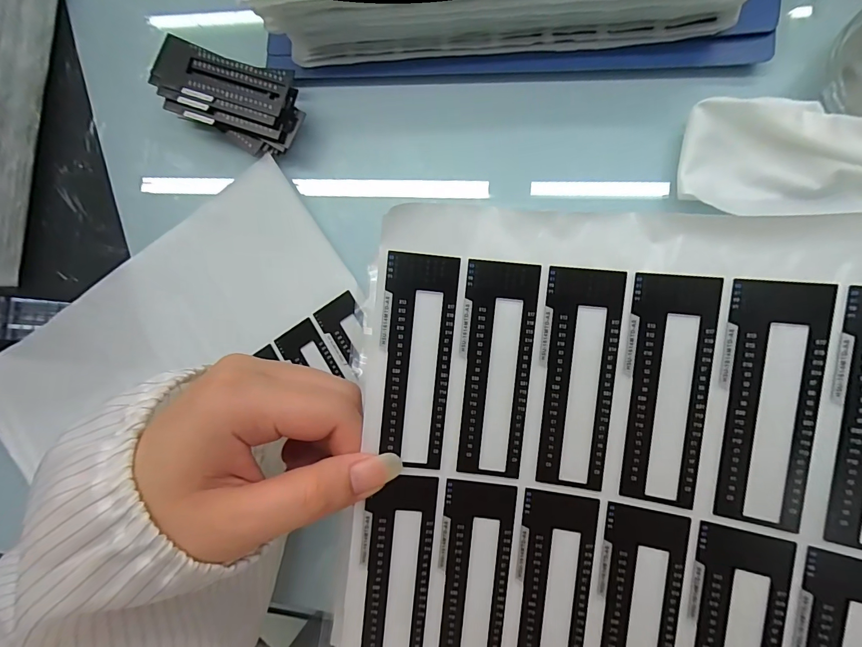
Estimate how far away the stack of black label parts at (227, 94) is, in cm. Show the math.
Edges: (149, 73), (303, 120)
Real size ≈ 10.7 cm
Apparent size = √((303 - 149)² + (120 - 73)²) = 161 px
Focal length ≈ 410 px
Distance from the camera = focal length × real size / apparent size = 410 × 10.7 / 161 = 27.2 cm
